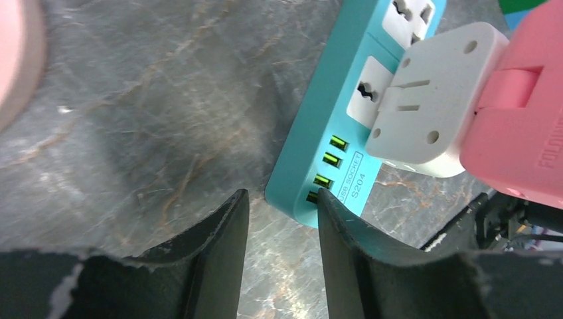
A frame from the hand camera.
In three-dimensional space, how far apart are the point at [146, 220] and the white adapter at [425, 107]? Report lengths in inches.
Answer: 5.4 in.
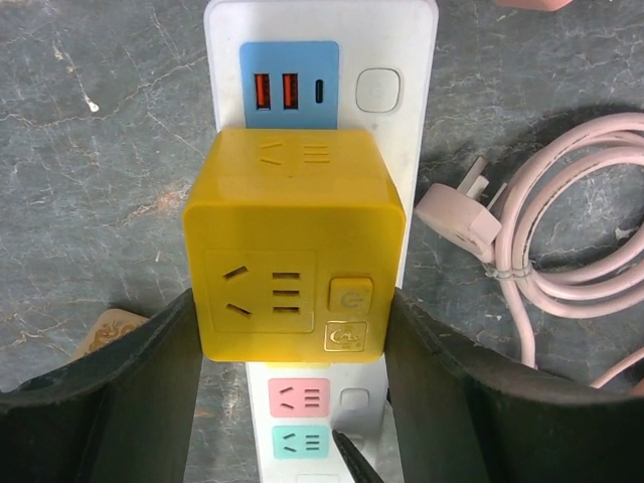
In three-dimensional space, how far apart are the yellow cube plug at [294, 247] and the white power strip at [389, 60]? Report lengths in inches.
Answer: 2.9 in.
